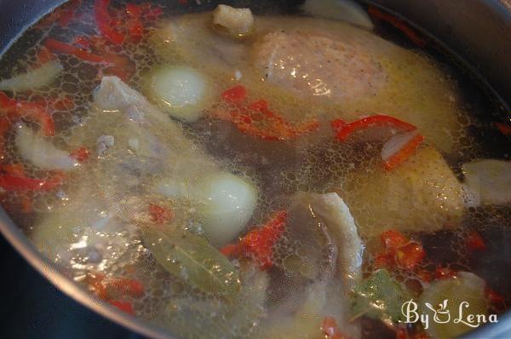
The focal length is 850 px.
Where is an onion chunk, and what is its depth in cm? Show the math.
Position in the image: (42, 151)
Opposite edges: (16, 135), (72, 169)
Size in the image = sqrt((72 - 16)^2 + (169 - 135)^2) = 66 px
Physical size: about 3.1 cm
Distance from the camera = focal length * physical size / size in the image = 850 * 3.1 / 66 = 39.9 cm
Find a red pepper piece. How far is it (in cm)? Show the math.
Position in the image: (258, 120)
Opposite edges: (221, 97), (311, 131)
Size in the image = sqrt((311 - 221)^2 + (131 - 97)^2) = 96 px
Physical size: about 5.1 cm
Distance from the camera = focal length * physical size / size in the image = 850 * 5.1 / 96 = 45.2 cm
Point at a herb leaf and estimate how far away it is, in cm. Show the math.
Position in the image: (193, 261)
Opposite edges: (143, 230), (238, 289)
Size in the image = sqrt((238 - 143)^2 + (289 - 230)^2) = 112 px
Physical size: about 5.0 cm
Distance from the camera = focal length * physical size / size in the image = 850 * 5.0 / 112 = 37.9 cm
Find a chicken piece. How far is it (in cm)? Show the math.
Position in the image: (318, 66)
Opposite edges: (255, 52), (386, 79)
Size in the image = sqrt((386 - 255)^2 + (79 - 52)^2) = 134 px
Physical size: about 7.5 cm
Distance from the camera = focal length * physical size / size in the image = 850 * 7.5 / 134 = 47.6 cm
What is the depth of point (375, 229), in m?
0.420
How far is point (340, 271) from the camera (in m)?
0.400
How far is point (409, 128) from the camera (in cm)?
47.0
